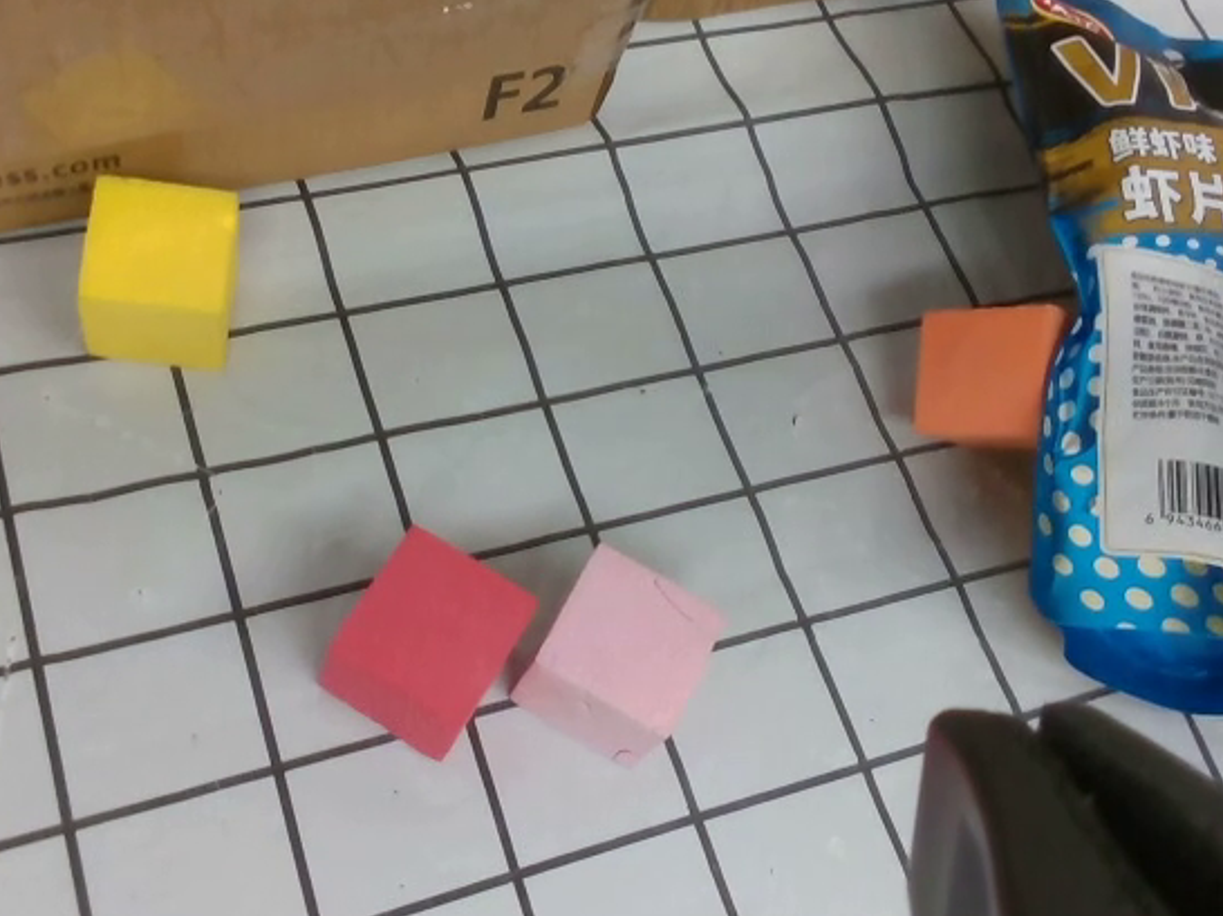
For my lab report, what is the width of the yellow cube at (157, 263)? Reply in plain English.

Side to side, the width of the yellow cube at (157, 263) is about 0.036m.

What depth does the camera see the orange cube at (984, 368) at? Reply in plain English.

Along the camera's viewing axis, the orange cube at (984, 368) is 0.371m out.

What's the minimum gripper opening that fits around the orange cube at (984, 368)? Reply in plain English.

A grasp on the orange cube at (984, 368) requires a jaw opening of about 0.034m.

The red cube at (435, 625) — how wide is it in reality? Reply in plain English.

Width-wise, the red cube at (435, 625) comes in at 0.035m.

